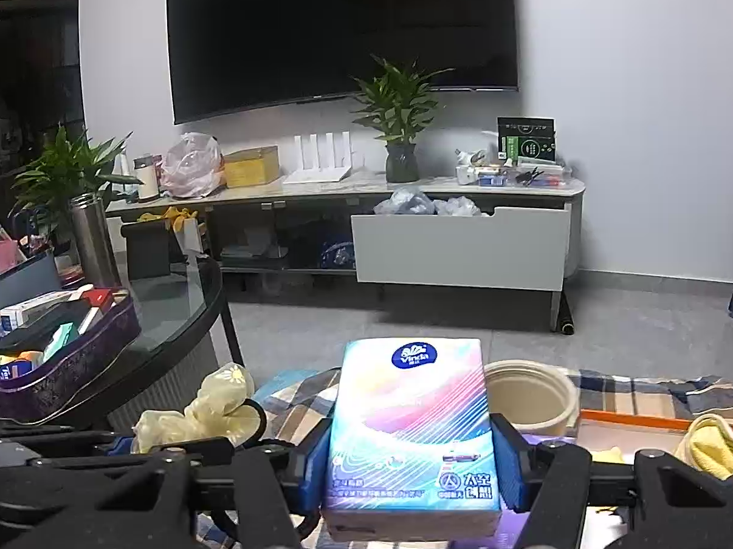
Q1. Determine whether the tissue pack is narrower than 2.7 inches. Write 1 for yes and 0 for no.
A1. 1

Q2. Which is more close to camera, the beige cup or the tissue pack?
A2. the tissue pack

